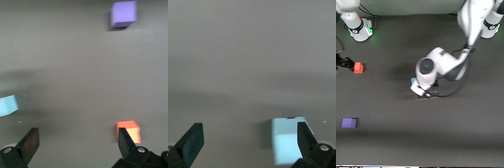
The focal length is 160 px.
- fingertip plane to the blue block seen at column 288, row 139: 101 mm
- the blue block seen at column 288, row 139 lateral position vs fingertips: Right 57 mm
